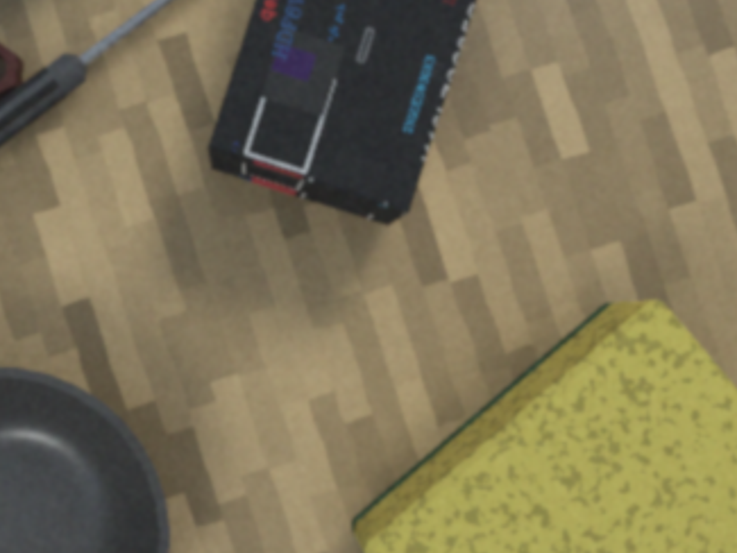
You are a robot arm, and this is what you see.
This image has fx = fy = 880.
Quick one: depth of the bowl at (x=1, y=536)?
0.259 meters
Guess how far the screwdriver at (x=55, y=80) is from the lens.
0.261 meters
How far is the spot at pixel (x=407, y=536) from the bowl at (x=1, y=536)?
0.125 meters
How far back from the lens is the sponge at (x=583, y=504)?
0.255 meters
How much is the distance from the screwdriver at (x=55, y=80) to the sponge at (x=583, y=504)?
0.198 meters
What distance is the spot at pixel (x=459, y=12) from the camera at?
0.254 meters
